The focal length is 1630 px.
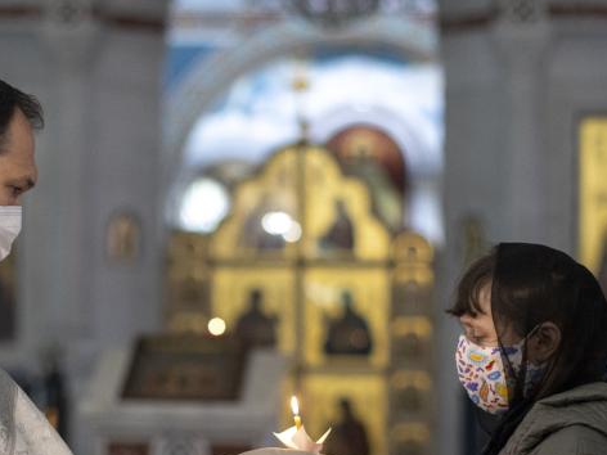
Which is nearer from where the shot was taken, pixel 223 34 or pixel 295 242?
pixel 295 242

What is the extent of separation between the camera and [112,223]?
1213 cm

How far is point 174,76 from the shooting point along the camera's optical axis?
19.9 metres

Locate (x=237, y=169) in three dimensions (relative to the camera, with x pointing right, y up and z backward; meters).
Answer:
(-0.81, 0.72, -19.95)

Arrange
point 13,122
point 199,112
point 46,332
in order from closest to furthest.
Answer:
point 13,122 → point 46,332 → point 199,112

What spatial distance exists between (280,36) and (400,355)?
26.6 feet

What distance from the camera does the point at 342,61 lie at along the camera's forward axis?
20.3m

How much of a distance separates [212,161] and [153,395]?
1370cm

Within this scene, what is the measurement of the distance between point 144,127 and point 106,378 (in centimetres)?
603

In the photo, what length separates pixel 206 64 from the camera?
19786mm

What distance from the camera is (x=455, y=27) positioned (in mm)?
12306

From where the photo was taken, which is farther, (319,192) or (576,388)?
(319,192)

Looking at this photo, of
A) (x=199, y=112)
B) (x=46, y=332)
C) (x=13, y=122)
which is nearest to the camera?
(x=13, y=122)

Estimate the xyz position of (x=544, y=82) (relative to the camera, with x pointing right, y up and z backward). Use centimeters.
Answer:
(171, 103, -1171)

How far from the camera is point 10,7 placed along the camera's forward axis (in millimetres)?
11688

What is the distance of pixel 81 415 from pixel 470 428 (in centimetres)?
464

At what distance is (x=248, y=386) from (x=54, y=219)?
5.56 metres

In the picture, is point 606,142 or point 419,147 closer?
point 606,142

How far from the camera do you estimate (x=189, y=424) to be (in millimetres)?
6406

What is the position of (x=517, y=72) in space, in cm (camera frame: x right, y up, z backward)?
(151, 109, -1162)

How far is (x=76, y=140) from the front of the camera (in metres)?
11.8

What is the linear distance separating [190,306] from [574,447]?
10259 mm

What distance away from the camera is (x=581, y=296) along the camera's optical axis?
9.10 ft
